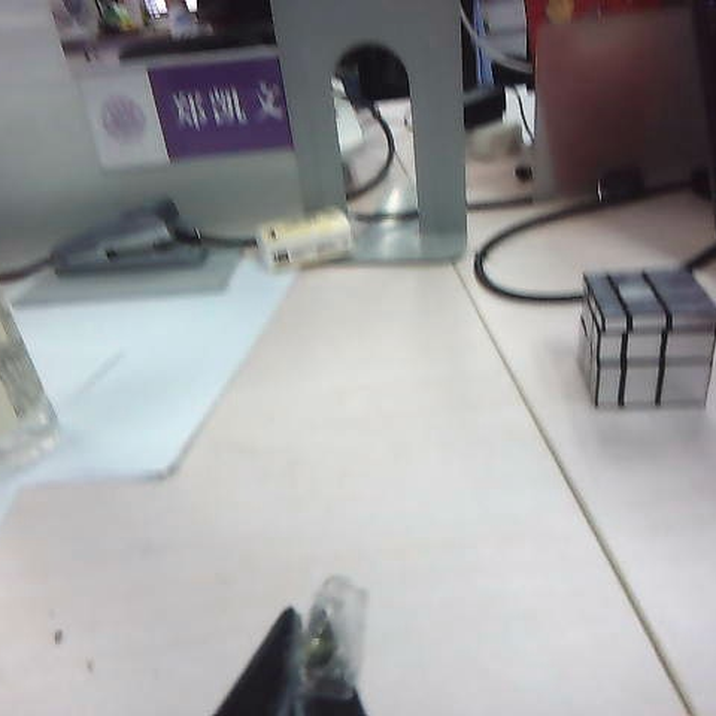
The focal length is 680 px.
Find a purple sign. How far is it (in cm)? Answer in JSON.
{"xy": [217, 108], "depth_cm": 59.1}
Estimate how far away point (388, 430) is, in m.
0.377
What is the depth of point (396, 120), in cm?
105.1
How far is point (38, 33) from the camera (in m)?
0.676
